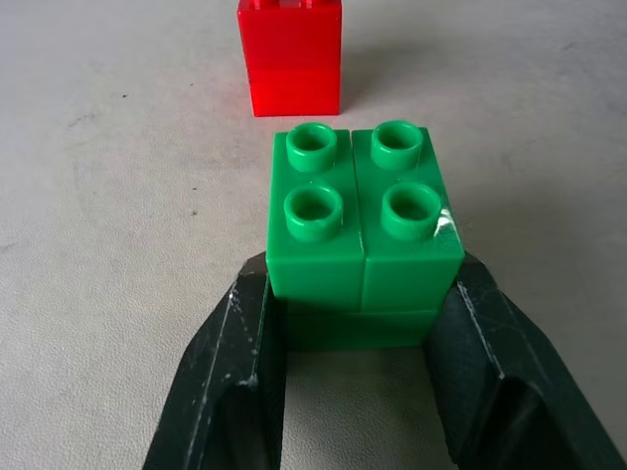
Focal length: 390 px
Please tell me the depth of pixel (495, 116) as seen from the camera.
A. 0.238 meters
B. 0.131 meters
B
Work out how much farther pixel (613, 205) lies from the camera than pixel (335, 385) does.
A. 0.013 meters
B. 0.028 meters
B
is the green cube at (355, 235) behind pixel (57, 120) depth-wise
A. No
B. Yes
A
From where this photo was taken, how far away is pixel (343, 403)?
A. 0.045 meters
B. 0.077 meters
B
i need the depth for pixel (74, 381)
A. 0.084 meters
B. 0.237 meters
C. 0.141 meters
A
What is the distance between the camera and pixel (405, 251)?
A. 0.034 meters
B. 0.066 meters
B
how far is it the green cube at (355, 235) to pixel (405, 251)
0.009 meters.
